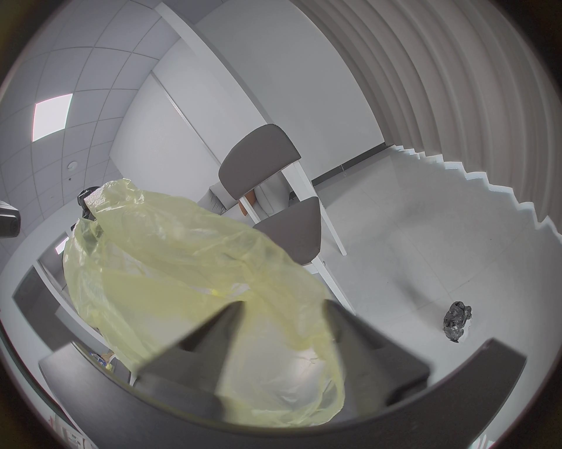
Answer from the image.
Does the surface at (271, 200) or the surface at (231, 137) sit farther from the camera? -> surface at (231, 137)
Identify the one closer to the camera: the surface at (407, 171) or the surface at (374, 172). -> surface at (407, 171)
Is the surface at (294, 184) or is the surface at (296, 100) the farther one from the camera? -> surface at (296, 100)
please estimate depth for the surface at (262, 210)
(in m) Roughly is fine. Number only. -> 1.4
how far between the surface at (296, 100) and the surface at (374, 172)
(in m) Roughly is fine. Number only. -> 1.2
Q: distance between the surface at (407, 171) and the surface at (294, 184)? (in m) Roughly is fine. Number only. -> 1.0
